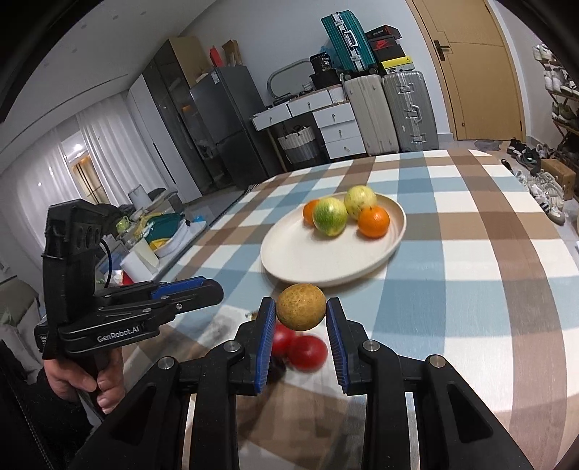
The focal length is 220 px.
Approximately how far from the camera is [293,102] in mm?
1799

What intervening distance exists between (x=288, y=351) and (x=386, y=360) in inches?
5.48

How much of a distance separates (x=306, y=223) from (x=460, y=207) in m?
0.257

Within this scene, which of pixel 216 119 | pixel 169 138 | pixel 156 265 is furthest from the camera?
pixel 169 138

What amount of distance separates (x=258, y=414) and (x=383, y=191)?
398 millimetres

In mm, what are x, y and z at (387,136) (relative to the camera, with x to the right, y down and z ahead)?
(797, -1047, 1727)

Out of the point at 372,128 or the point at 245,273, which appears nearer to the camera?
the point at 245,273

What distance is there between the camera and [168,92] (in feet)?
6.995

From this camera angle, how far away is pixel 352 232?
1.033 feet

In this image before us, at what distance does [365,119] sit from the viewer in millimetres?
1712

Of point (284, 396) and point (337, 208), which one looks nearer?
point (284, 396)

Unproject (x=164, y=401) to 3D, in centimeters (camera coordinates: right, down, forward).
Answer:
(-4.0, 4.5, 4.6)

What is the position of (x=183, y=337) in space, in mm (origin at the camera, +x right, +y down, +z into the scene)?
(-167, 124, 269)

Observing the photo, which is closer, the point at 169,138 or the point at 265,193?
the point at 265,193

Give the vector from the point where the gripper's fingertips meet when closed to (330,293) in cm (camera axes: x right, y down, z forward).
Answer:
(3.3, 1.2, 11.7)

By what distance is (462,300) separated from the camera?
0.552ft

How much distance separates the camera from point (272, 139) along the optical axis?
88.46 inches

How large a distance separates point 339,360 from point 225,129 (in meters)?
2.558

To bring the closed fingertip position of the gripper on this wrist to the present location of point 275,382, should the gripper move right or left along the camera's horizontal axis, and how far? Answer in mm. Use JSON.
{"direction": "left", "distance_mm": 24}

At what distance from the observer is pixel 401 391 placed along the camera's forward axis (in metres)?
0.051

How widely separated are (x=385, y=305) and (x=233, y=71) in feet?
8.331

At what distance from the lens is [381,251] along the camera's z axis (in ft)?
0.852

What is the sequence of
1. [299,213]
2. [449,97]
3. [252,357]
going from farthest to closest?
[449,97], [299,213], [252,357]

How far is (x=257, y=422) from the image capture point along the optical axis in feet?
0.491

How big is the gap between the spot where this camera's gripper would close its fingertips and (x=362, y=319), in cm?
10.0

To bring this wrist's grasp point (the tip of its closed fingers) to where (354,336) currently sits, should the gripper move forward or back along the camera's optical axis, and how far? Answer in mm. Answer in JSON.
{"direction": "back", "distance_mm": 41}

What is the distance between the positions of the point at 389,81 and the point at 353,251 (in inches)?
76.49
